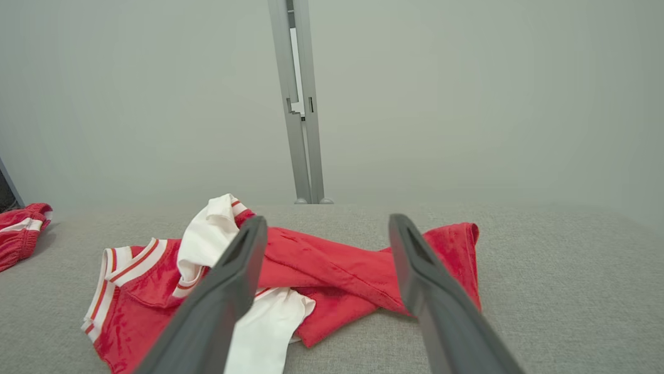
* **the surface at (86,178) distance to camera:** 903mm
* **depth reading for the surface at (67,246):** 431mm
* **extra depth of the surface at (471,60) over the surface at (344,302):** 381mm
